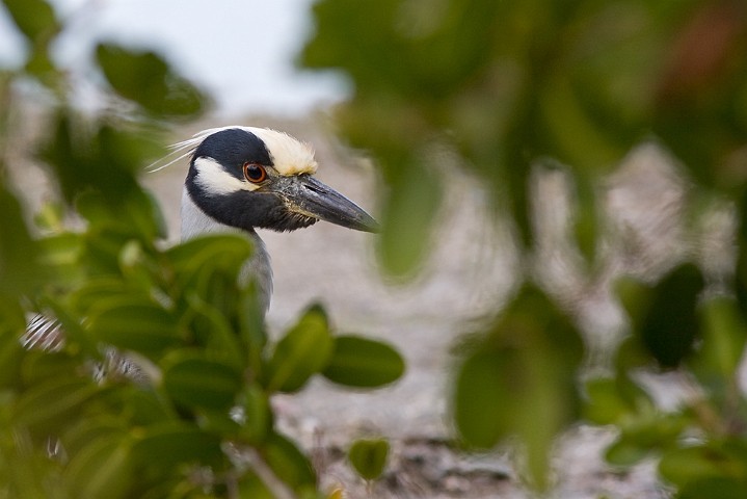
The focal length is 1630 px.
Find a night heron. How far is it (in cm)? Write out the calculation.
Pixel: (244, 198)
Opposite edges: (26, 332), (316, 163)
Size in pixels = √((316 − 26)² + (332 − 163)²) = 336 px
Real size ≈ 21.5 cm
Distance from the camera = focal length × real size / size in pixels = 1630 × 21.5 / 336 = 104.3 cm
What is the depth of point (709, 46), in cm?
49.3
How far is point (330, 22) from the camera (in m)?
0.500
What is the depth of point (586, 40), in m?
0.493
